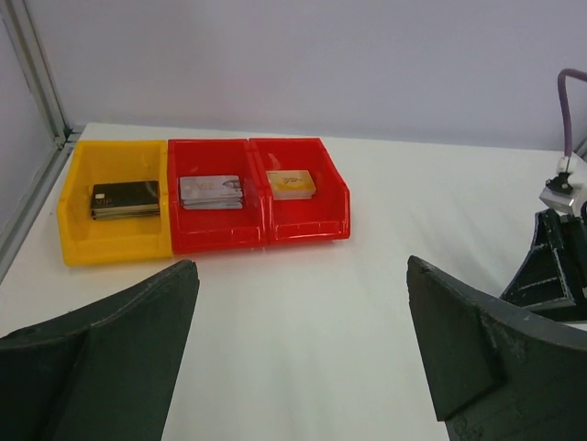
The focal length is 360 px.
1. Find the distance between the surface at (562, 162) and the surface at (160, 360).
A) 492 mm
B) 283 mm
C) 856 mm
A) 492 mm
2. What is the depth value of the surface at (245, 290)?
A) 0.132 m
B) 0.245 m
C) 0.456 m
C) 0.456 m
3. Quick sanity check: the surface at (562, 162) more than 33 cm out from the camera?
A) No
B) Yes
B) Yes
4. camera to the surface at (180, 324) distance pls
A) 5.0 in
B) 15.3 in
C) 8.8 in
A) 5.0 in
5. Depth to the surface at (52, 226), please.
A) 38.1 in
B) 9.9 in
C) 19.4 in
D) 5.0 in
C) 19.4 in
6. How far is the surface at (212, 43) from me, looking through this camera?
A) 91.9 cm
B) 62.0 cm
B) 62.0 cm
